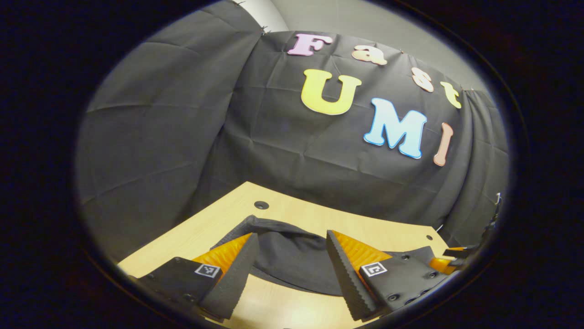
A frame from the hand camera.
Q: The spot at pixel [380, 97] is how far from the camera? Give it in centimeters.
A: It's 65.7 cm away.
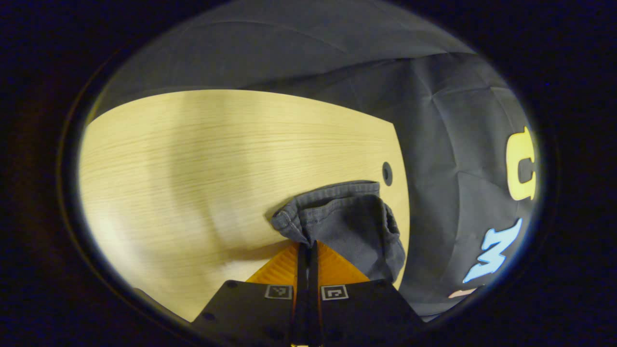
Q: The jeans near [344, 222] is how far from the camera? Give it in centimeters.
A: It's 20.1 cm away.
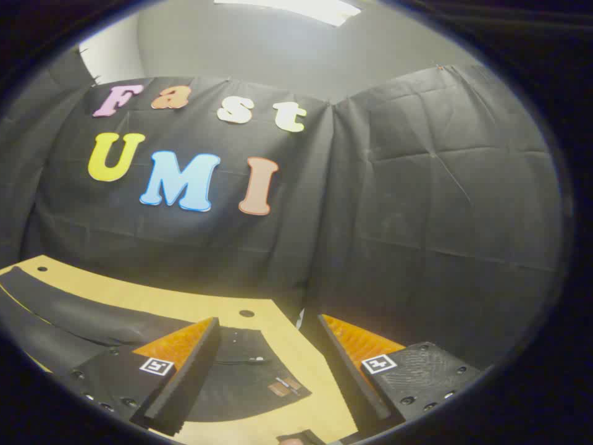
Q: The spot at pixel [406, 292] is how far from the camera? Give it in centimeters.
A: It's 59.4 cm away.
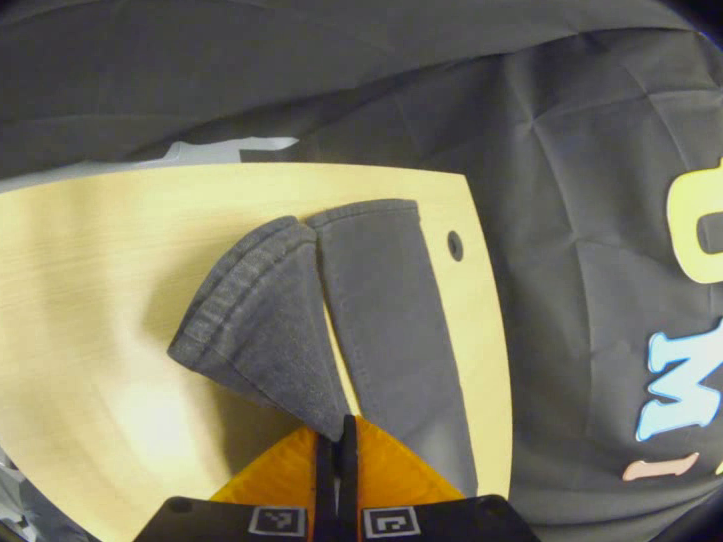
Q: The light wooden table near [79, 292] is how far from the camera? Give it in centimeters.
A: It's 17.6 cm away.
